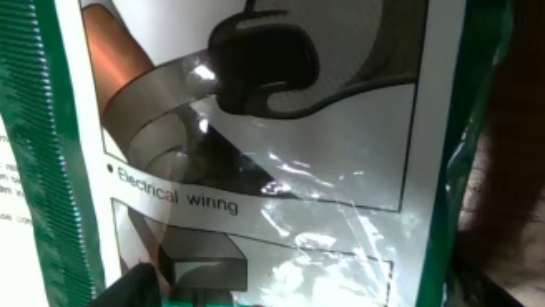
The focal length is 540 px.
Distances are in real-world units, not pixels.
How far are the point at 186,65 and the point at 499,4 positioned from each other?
4.5 cm

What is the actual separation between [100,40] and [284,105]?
0.031 metres

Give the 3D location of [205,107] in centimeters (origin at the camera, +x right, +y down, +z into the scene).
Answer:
(-1.0, -0.7, 8.4)

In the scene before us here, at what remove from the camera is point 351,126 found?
8.0 cm

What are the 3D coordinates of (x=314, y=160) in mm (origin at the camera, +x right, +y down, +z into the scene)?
(7, 1, 84)

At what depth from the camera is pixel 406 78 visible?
2.91 inches

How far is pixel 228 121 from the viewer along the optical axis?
84mm

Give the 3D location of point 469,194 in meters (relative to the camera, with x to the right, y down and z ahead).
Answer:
(0.031, 0.007, 0.085)

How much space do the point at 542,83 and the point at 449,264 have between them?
1.31 inches

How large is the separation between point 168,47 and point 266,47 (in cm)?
1.5

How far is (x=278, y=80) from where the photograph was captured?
0.078 meters

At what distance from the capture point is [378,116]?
7.8cm

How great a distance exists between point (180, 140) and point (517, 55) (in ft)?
0.173

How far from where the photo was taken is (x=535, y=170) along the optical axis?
0.079 m

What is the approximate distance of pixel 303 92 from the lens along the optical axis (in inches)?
3.10

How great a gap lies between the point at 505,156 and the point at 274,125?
0.035 m

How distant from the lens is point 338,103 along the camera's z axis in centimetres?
7.8

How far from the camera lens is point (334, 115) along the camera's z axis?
0.079 metres
